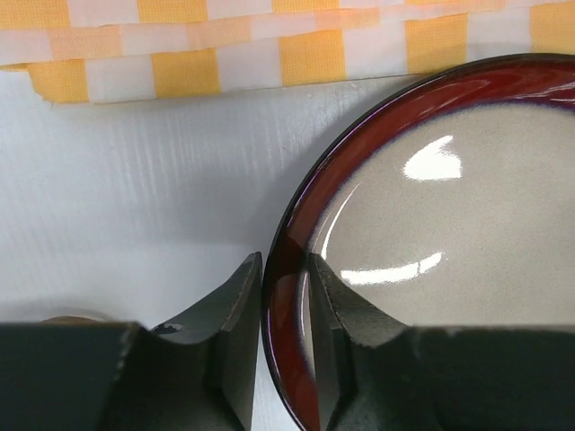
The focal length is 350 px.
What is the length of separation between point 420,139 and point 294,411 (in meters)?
0.137

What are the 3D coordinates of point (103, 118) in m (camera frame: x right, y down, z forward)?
(-0.076, -0.041, 0.142)

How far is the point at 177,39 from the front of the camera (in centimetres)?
13.5

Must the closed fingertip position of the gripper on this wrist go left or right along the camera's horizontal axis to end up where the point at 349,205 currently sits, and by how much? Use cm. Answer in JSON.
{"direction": "right", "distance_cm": 2.7}

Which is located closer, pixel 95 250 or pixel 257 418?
pixel 95 250

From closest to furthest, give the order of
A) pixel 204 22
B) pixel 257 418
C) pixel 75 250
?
pixel 204 22, pixel 75 250, pixel 257 418

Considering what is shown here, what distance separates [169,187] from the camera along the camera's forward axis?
0.490 ft

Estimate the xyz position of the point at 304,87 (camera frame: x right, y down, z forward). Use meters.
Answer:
(0.006, -0.054, 0.143)

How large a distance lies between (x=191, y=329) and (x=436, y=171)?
119 millimetres

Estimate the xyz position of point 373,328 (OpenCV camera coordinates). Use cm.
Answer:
(1.7, 2.2, 7.4)

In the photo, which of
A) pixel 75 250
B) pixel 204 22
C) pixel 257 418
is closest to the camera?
pixel 204 22

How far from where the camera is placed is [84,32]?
13.2 cm

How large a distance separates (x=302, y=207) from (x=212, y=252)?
0.150 feet

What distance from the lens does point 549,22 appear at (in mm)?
138

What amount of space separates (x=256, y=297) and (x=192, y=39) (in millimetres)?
101

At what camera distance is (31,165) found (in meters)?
0.145

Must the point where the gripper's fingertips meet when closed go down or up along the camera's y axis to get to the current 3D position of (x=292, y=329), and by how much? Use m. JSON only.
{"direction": "down", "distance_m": 0.033}

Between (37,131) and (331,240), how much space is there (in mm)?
129

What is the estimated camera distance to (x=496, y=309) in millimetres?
166

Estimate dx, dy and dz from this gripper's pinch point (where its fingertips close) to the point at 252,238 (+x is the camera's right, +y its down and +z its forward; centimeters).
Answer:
(-1.5, -0.9, 0.7)

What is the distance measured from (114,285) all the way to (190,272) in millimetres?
35

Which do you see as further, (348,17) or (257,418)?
(257,418)

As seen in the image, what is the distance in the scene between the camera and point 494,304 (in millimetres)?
165

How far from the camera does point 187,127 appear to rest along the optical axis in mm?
144

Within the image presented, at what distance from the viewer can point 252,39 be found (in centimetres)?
13.5

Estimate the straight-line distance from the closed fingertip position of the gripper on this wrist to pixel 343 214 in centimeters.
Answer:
3.2
